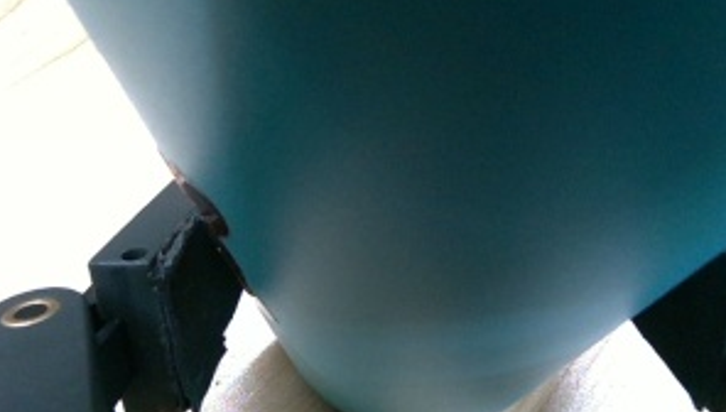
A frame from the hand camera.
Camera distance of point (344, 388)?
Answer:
Point (344, 388) sits about 8.8 cm away.
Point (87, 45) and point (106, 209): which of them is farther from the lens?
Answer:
Point (87, 45), it's more distant.
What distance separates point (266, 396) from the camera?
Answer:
Looks like 10.9 cm.
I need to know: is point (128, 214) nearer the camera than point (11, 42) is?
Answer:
yes
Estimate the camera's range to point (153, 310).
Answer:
It's about 7.4 cm away.
